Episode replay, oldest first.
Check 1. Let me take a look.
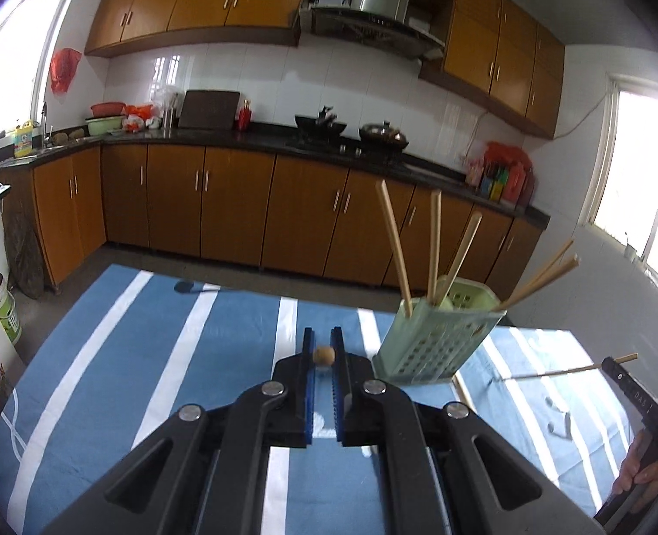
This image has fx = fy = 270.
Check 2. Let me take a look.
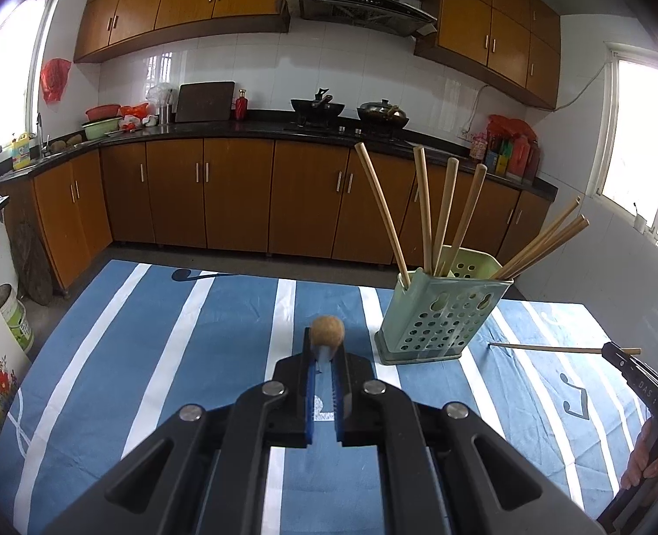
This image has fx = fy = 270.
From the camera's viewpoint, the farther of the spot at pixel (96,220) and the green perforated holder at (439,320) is the spot at pixel (96,220).
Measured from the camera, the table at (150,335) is 0.28 m away.
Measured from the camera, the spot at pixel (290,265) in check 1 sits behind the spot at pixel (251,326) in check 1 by 1.19 m.
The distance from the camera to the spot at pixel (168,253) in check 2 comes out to 1.47 m.
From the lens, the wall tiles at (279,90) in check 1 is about 1.50 m away.
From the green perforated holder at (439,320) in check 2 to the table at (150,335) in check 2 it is 0.35 m.
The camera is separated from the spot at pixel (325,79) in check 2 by 1.46 m.
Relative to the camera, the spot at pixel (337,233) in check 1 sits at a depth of 1.46 m.
